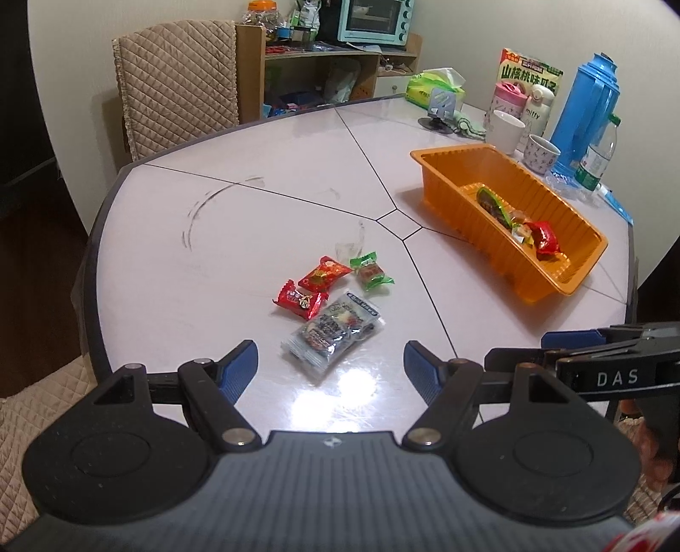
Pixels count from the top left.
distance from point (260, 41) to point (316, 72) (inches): 27
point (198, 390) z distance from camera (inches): 3
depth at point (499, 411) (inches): 9
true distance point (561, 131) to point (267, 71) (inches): 49
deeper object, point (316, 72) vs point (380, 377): point (316, 72)
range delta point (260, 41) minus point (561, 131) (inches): 8
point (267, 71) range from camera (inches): 50
